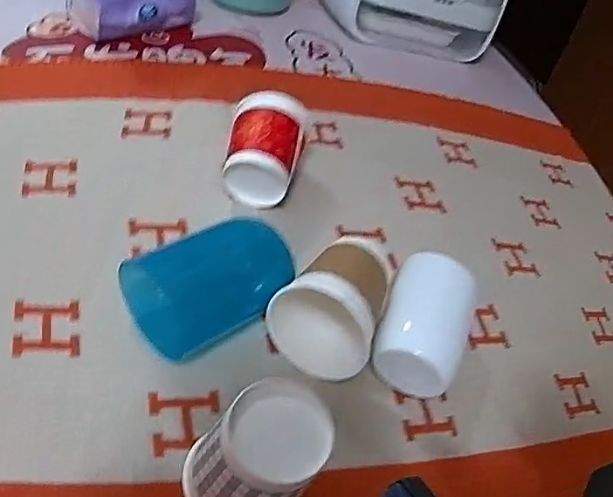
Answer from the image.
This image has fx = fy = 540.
Q1. Give a pixel on a grey checked paper cup, and its distance along the optical axis in cm.
A1. (256, 461), 23 cm

Q2. Is a red cup visible?
A2. yep

Q3. At which pixel can you see the brown cup, and how far away, in cm?
A3. (334, 310), 32 cm

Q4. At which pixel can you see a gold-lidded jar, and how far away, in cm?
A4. I can't see the gold-lidded jar here.

